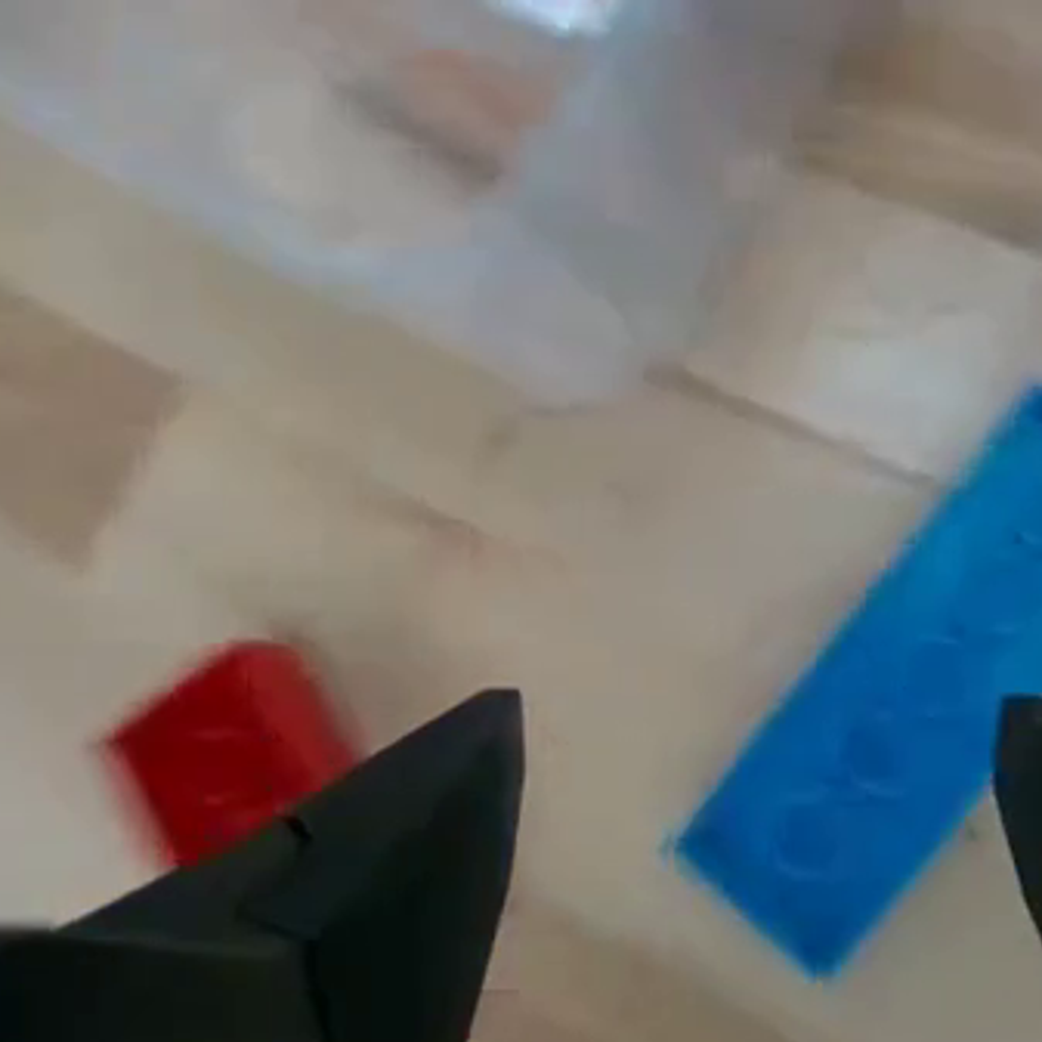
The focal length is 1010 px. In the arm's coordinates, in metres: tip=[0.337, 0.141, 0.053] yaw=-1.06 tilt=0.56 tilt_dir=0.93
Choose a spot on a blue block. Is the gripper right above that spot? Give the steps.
Blue block: at (848, 790)
Where the gripper would land: (818, 726)
Offset right in the picture ≈ 0.005 m
Offset up in the picture ≈ -0.010 m
Picture right, in the arm's axes = (cos(yaw), sin(yaw)) = (cos(-1.06), sin(-1.06)) = (0.489, -0.872)
Picture up, in the arm's axes = (-sin(yaw), cos(yaw)) = (0.872, 0.489)
Move = offset right × picture right + offset up × picture up = 0.005 × (0.489, -0.872) + (-0.010) × (0.872, 0.489) = (-0.006, -0.009) m
Goal = tip + move = (0.337, 0.141) + (-0.006, -0.009) = (0.331, 0.132) m
Length of the move = √((-0.006)² + (-0.009)²) = 0.011 m
Lined up (within 0.02 m)? 0.011 < 0.02, so yes
